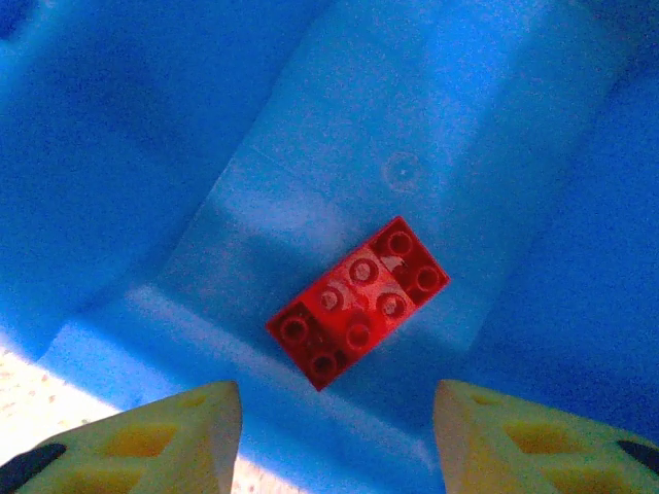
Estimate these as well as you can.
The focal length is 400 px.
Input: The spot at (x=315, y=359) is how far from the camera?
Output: 5.7 inches
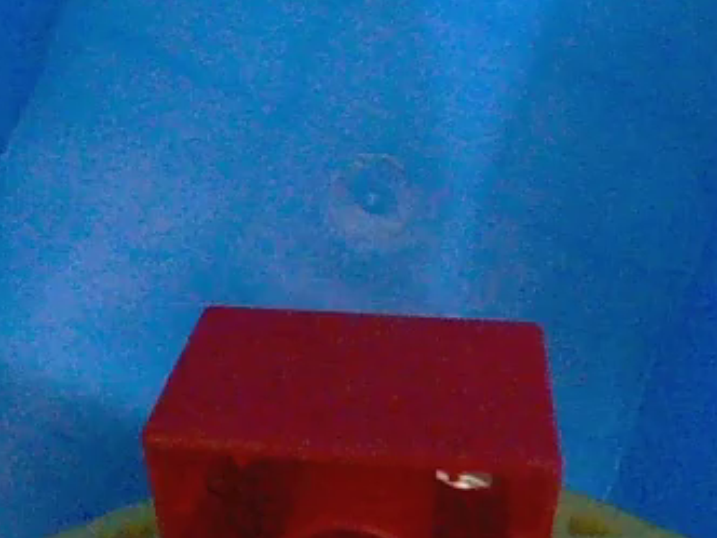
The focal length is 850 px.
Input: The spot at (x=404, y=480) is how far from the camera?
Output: 2.5 inches
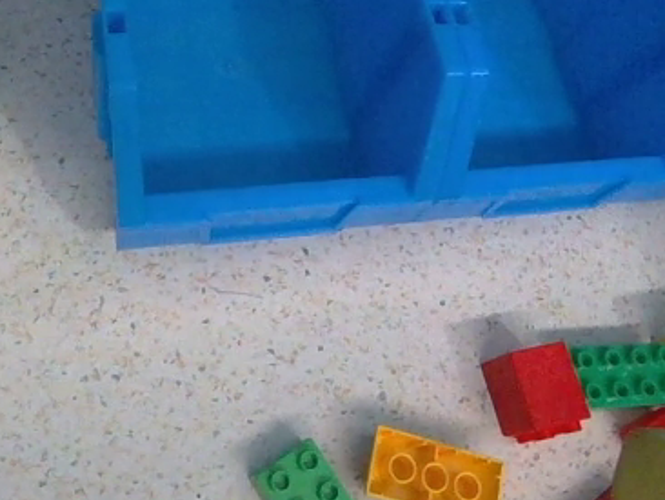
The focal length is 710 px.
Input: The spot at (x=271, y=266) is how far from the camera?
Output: 14.7 inches
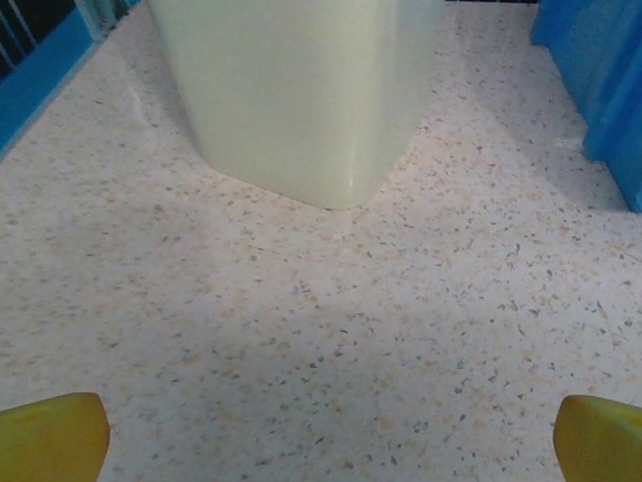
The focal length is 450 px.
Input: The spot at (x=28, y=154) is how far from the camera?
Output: 11.9 inches
